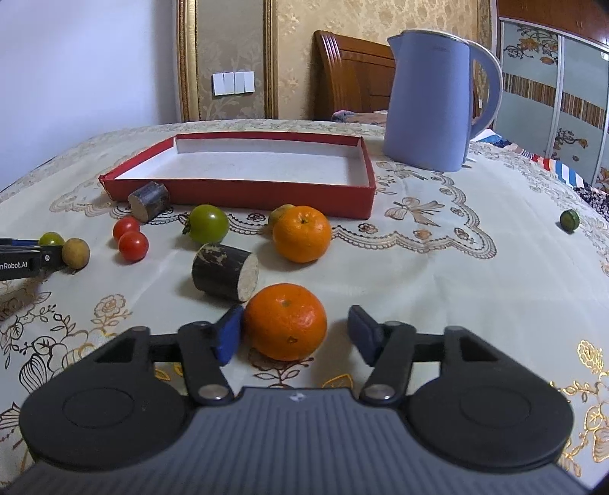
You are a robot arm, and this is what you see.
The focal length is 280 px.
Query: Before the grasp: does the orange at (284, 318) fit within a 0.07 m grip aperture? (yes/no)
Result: yes
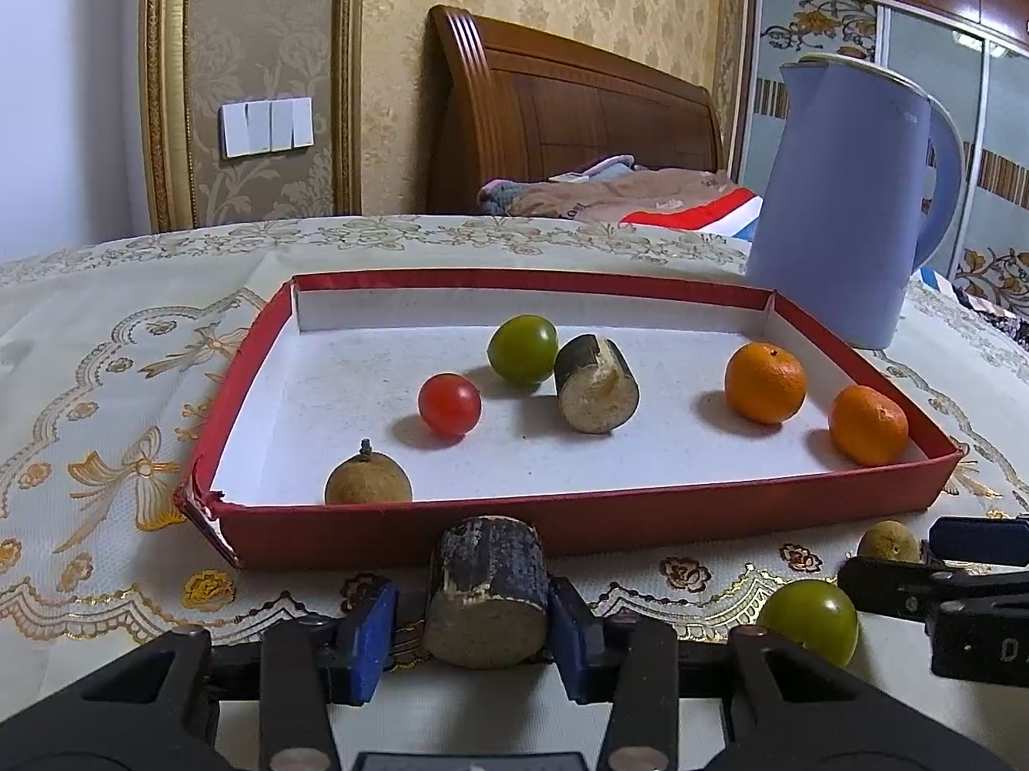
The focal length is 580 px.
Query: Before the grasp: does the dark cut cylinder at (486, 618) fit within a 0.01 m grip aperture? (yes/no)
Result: no
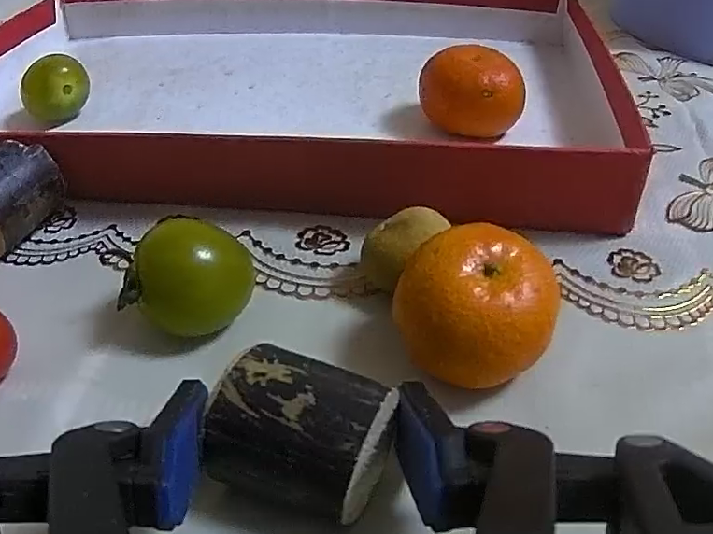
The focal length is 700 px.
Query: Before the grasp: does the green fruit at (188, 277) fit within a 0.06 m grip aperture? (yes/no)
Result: yes
